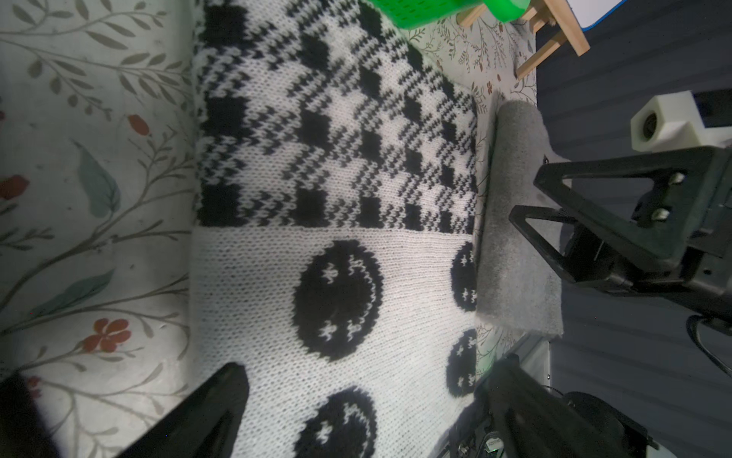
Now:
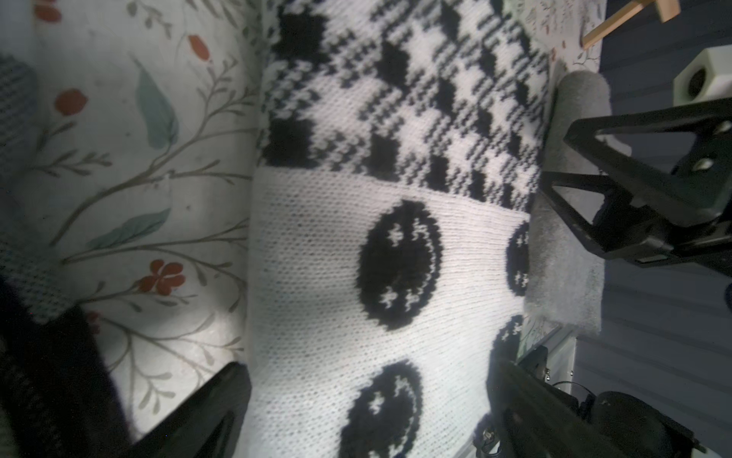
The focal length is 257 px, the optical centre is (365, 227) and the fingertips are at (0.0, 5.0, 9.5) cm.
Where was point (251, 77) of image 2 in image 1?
[190, 144]
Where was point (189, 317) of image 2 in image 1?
[136, 370]
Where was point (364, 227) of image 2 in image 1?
[296, 270]
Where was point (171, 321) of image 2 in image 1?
[117, 375]
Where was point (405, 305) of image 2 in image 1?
[346, 335]
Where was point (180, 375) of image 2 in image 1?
[127, 428]
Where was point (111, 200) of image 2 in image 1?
[53, 270]
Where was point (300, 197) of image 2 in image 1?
[232, 252]
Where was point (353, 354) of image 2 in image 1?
[295, 388]
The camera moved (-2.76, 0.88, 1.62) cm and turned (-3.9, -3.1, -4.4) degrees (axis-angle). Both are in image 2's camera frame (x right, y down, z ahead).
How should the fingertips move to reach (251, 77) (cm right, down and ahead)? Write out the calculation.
Match in image 1: (190, 144)
Lens distortion: small
Without the rotation = (190, 144) rotated by (3.9, 3.1, 4.4) degrees = (213, 115)
Disparity in x = 213 - 251 = -38 px
Pixels from centre = 213 - 365 = -152 px
Depth = (focal length * move right - pixels from centre * move ahead) / disparity = (257 * (-2.76) - (-152) * 1.62) / (-38) = (-709.32 - (-246.24)) / (-38) = -463.08 / (-38) = 12.2 cm
Right of the camera ~ -5.4 cm
Down from the camera ~ -6.7 cm
From the fingertips = (right, down, depth) - fingertips = (-5.4, -6.7, 12.2) - (0.0, 5.0, 9.5) = (-5.4, -11.7, 2.7) cm
Between the fingers? no
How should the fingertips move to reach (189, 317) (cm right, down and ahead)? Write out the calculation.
Match in image 1: (136, 370)
Lens distortion: small
Without the rotation = (136, 370) rotated by (3.9, 3.1, 4.4) degrees = (158, 326)
Disparity in x = 158 - 189 = -31 px
Pixels from centre = 158 - 365 = -207 px
Depth = (focal length * move right - pixels from centre * move ahead) / disparity = (257 * (-2.76) - (-207) * 1.62) / (-31) = (-709.32 - (-335.34)) / (-31) = -373.98 / (-31) = 12.1 cm
Right of the camera ~ -8.3 cm
Down from the camera ~ 4.0 cm
From the fingertips = (right, down, depth) - fingertips = (-8.3, 4.0, 12.1) - (0.0, 5.0, 9.5) = (-8.3, -1.0, 2.6) cm
Between the fingers? no
